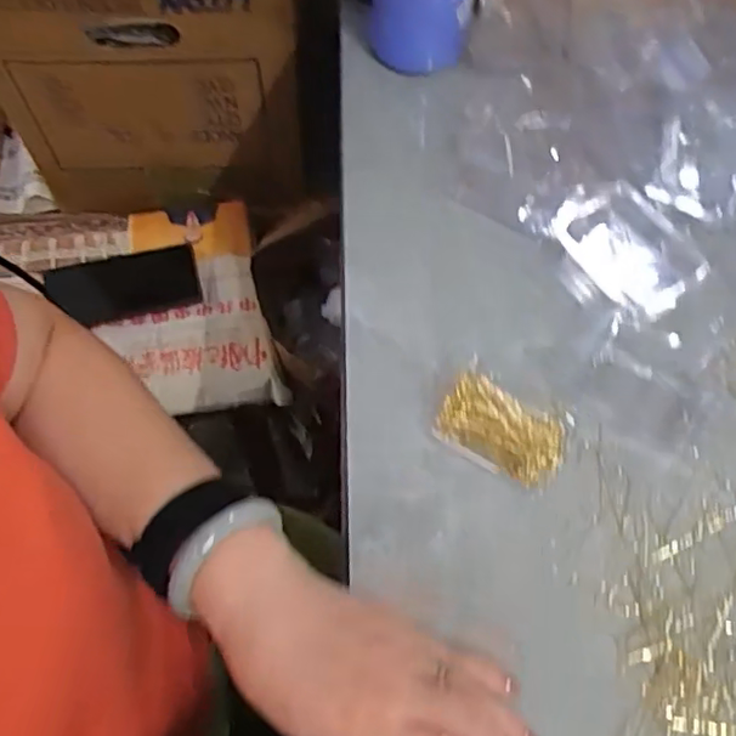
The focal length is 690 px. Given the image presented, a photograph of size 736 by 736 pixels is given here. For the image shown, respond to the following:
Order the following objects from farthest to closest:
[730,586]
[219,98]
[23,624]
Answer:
1. [219,98]
2. [730,586]
3. [23,624]

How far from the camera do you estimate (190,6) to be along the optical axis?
63.8cm

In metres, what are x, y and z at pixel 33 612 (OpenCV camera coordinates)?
(-0.142, 0.104, 0.293)

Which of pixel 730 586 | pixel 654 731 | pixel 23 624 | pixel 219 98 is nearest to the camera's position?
pixel 23 624

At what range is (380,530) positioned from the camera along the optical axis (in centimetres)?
38.3

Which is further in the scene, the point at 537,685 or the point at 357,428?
the point at 357,428

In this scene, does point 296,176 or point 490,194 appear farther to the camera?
point 296,176

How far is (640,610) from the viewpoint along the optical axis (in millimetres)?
367

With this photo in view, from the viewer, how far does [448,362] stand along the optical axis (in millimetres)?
435

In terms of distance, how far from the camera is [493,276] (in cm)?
46.3

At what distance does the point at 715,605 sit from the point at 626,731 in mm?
84

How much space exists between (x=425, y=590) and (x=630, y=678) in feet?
0.368

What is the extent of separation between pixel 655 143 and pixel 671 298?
0.110 m

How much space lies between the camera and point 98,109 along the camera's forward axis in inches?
29.55

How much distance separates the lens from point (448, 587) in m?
0.364

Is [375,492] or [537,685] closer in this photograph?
[537,685]

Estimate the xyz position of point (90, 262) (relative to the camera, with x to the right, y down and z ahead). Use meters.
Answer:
(-0.311, -0.118, 0.772)

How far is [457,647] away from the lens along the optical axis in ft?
1.132

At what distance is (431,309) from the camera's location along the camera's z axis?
45.5 centimetres

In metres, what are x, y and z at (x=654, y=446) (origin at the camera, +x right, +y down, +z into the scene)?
(0.170, 0.047, 0.410)

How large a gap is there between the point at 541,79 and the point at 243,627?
0.435 metres

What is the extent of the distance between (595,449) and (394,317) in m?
0.150

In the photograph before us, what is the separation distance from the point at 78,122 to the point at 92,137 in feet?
0.080
